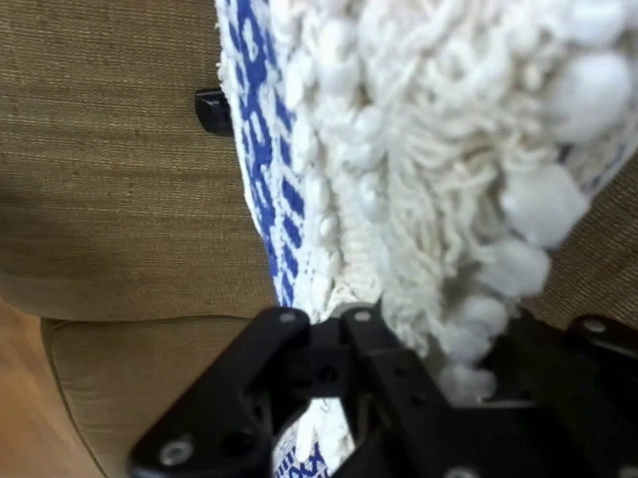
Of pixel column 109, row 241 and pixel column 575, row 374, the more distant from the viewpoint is pixel column 109, row 241.
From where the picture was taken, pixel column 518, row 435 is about 86mm away.
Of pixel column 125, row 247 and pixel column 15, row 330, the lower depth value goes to pixel column 125, row 247.
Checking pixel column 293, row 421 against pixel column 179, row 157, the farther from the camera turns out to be pixel column 179, row 157.
